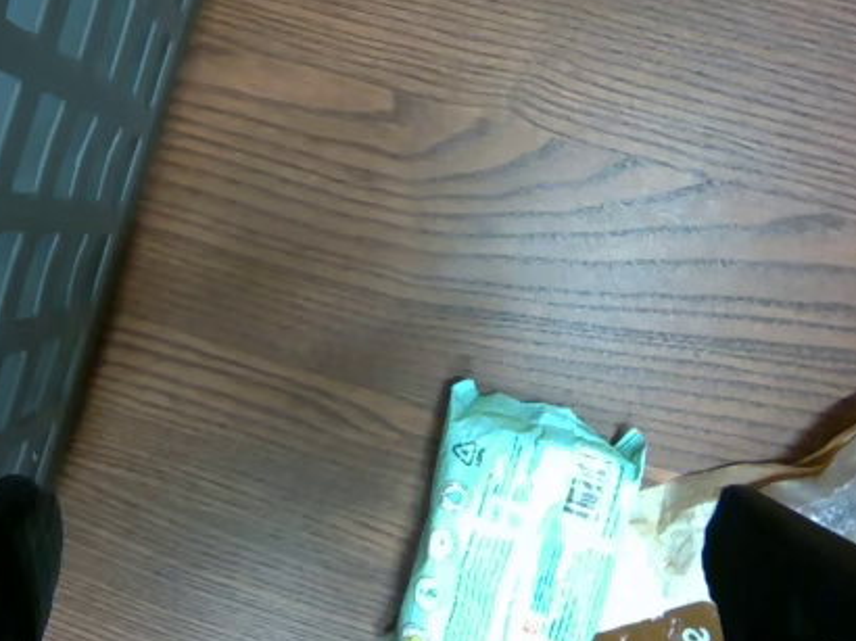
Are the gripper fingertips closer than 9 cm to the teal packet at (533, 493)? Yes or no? No
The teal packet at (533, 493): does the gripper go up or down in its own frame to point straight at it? Down
